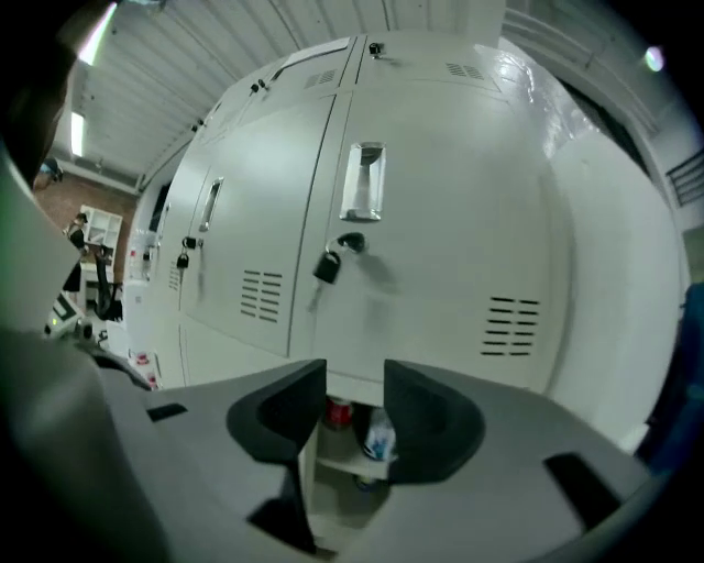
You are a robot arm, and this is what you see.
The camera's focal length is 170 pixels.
Please compare the spot at 473,360 and the handle at pixel 365,181 and say which is nearer to the camera.
The spot at 473,360
Please determine how far apart the handle at pixel 365,181 and the spot at 398,354 are.
17.1 centimetres
camera to the spot at 427,157 distance pls
13.7 centimetres
At what distance from the camera does the spot at 354,298 appear?
15.1 centimetres
I'd like the distance from the camera to the spot at 398,354.
13.7 centimetres
Let me know the depth of the spot at 243,176.
21.2 centimetres
In terms of depth, which comes first from the camera: the spot at 281,213 or the spot at 369,393?
The spot at 369,393
Measure how far the spot at 354,298 and the spot at 473,360 are from each other.
12.4 centimetres
